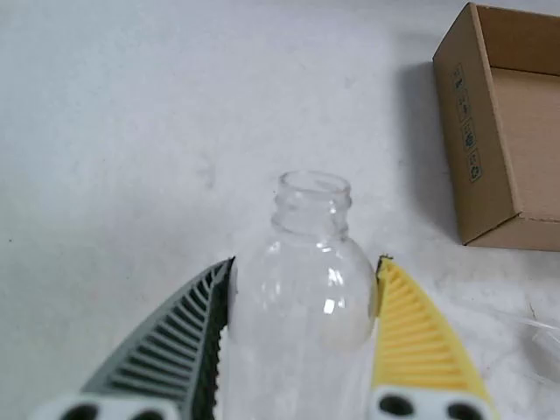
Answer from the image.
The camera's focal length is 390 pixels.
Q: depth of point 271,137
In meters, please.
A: 0.265
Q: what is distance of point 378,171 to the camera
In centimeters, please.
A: 26.3
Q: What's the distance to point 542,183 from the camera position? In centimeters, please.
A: 27.2
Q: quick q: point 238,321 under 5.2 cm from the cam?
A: No.
